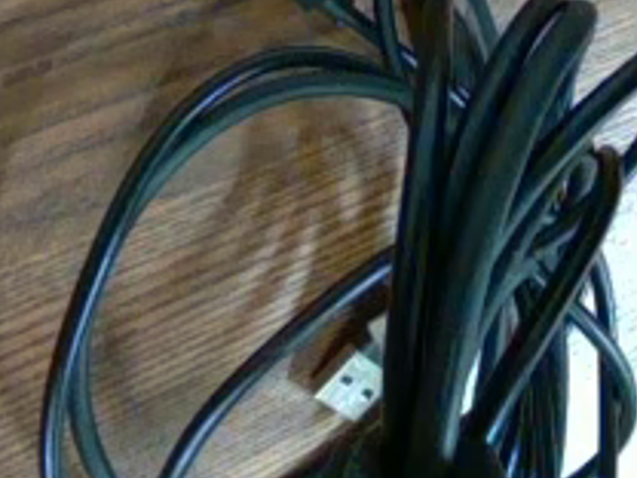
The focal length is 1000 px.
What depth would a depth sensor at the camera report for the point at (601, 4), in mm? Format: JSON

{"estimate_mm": 212}

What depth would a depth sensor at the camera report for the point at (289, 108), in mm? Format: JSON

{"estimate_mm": 185}

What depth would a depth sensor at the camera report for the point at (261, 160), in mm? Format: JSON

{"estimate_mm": 185}

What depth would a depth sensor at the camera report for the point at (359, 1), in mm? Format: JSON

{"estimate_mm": 188}

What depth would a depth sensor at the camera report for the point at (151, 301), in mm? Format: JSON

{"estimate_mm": 181}

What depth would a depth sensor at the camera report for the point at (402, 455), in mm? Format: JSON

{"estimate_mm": 86}

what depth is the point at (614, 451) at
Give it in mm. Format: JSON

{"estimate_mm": 218}

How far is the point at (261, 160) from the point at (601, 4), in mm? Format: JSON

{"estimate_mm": 86}

